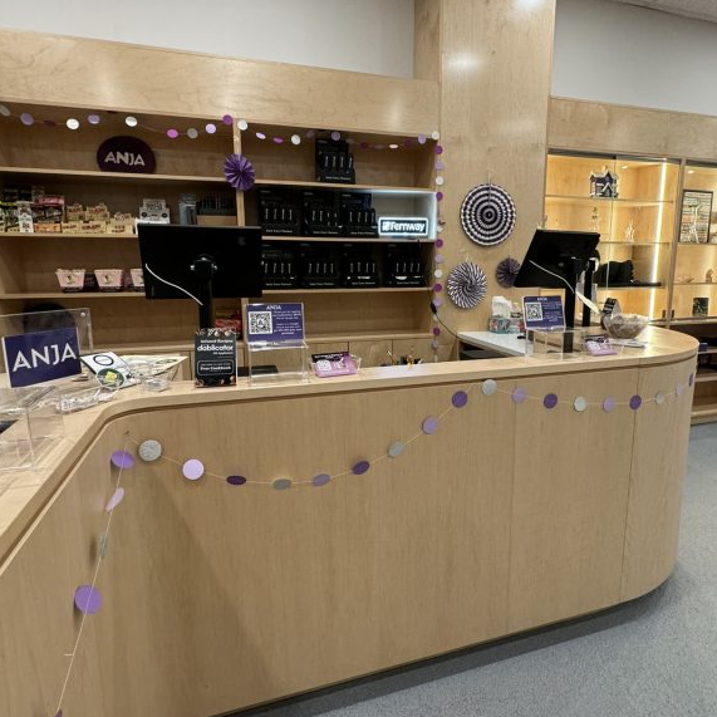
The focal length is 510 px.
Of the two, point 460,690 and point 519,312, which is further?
point 519,312

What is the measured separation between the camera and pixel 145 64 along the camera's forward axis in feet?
8.92

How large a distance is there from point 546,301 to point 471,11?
2.33 meters

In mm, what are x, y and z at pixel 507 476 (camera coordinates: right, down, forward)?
(493, 386, 1662)

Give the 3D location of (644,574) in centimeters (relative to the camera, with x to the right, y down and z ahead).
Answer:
(111, 83, 194)

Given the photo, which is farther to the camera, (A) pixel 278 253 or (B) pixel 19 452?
(A) pixel 278 253

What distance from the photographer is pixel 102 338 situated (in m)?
3.26

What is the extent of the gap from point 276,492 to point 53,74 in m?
2.52

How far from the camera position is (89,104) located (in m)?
2.68

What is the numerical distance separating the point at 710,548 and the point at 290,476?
217 centimetres

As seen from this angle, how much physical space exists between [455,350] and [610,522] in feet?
5.99

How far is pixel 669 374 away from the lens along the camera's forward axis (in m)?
1.82

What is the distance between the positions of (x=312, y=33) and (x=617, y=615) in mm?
3652

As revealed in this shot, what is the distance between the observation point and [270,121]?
2919 mm

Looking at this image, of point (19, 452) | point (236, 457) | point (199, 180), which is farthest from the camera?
point (199, 180)

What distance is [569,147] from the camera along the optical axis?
3450 millimetres

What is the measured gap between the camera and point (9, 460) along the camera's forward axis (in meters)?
0.96

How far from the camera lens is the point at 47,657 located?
0.86 m

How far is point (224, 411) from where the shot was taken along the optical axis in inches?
54.2

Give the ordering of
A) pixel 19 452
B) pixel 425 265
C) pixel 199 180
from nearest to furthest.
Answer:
pixel 19 452, pixel 199 180, pixel 425 265

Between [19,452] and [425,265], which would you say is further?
[425,265]

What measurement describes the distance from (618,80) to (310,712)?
15.3 feet

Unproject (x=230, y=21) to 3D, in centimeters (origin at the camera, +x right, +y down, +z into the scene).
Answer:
(-79, -210, 317)
